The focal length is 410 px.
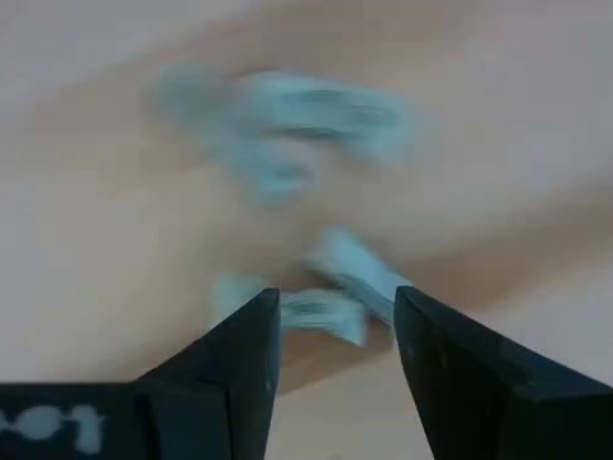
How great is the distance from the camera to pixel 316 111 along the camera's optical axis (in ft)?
0.451

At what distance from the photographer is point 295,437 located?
15.3 cm

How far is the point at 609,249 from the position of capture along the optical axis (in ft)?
0.500

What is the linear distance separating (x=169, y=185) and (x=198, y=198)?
0.037ft

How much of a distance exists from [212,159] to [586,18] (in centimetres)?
14.2

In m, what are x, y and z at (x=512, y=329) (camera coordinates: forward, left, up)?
(0.153, -0.077, -0.037)

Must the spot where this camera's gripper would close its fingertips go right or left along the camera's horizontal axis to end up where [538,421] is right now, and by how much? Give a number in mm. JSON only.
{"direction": "right", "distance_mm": 20}

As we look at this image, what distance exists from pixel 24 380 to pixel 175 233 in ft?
0.256

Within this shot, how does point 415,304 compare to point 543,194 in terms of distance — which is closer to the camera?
point 415,304

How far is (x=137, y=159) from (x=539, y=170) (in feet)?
0.472

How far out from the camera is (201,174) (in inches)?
5.73

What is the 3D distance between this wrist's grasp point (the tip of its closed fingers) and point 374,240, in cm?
4.6

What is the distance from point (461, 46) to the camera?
14.6 cm

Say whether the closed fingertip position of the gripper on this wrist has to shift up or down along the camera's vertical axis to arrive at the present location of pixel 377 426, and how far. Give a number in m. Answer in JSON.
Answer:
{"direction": "down", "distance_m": 0.053}

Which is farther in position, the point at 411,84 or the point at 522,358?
the point at 411,84

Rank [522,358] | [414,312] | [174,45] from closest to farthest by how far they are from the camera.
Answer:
[522,358] → [414,312] → [174,45]

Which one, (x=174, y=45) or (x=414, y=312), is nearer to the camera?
(x=414, y=312)

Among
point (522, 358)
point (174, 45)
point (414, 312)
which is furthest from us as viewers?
point (174, 45)

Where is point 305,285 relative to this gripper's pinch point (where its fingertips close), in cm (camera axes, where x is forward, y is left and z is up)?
(4.0, 1.0, 0.0)

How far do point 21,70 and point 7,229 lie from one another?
0.055 meters

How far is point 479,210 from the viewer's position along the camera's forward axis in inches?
5.90

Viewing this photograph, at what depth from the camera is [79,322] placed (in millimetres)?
148

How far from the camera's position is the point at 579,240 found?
15.2cm

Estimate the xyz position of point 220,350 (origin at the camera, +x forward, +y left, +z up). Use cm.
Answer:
(7.0, 1.5, -2.1)

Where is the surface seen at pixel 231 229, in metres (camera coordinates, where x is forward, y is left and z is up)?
(0.147, 0.027, 0.000)

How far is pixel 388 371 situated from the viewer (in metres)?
0.153
